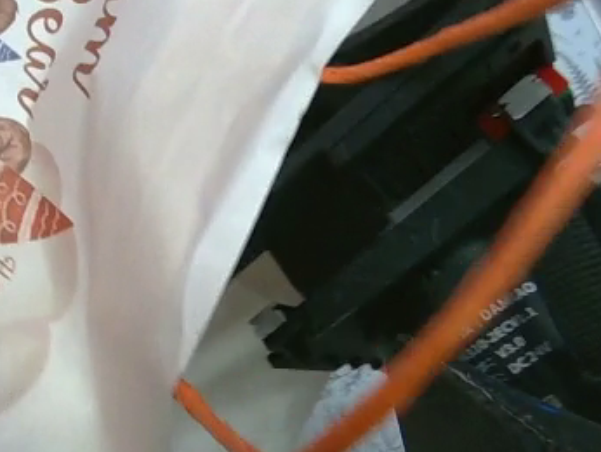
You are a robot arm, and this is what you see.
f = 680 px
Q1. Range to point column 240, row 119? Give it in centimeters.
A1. 15.8 centimeters.

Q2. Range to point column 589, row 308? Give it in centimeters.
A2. 15.6 centimeters.

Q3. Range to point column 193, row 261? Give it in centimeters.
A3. 15.3 centimeters.

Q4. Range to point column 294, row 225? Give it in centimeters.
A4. 16.8 centimeters.

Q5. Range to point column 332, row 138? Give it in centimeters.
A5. 14.7 centimeters.

